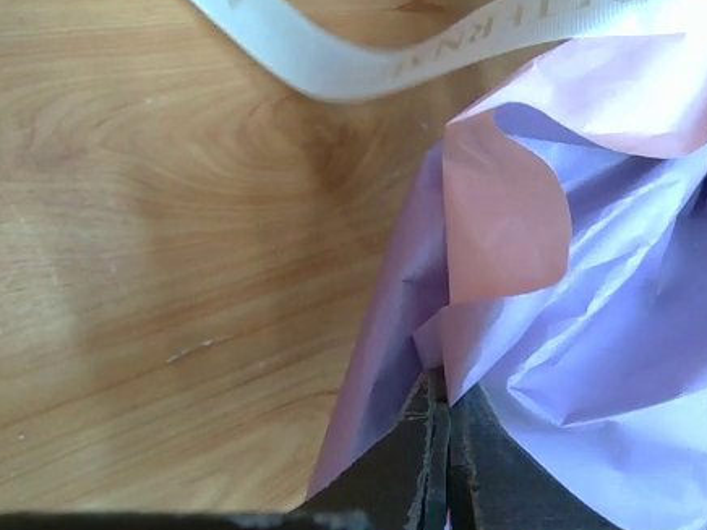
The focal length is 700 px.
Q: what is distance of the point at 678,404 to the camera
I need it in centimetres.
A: Approximately 14.0 centimetres.
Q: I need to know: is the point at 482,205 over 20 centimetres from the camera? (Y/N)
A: N.
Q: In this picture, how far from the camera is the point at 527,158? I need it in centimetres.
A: Approximately 12.7 centimetres.
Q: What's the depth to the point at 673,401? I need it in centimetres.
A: Approximately 14.0 centimetres.
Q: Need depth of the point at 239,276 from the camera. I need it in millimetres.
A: Approximately 198 millimetres.
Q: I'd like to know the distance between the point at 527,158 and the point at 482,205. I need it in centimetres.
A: Approximately 1.2 centimetres.
